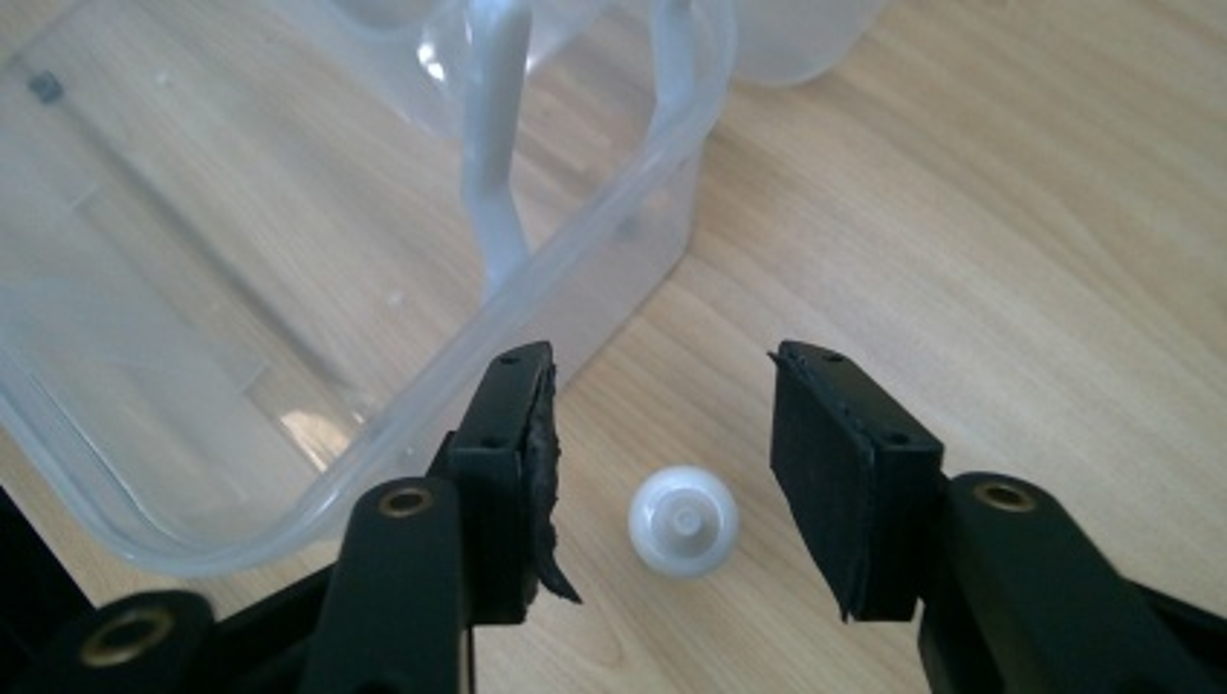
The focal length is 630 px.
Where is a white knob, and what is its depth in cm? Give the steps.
Position in the image: (695, 516)
Endpoints: (682, 467), (682, 576)
Apparent size = 576 - 467 = 109 px
Physical size: about 2.9 cm
Distance = focal length * physical size / apparent size = 630 * 2.9 / 109 = 16.8 cm
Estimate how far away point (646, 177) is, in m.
0.146
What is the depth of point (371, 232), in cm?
25.7
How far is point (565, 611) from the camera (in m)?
0.215
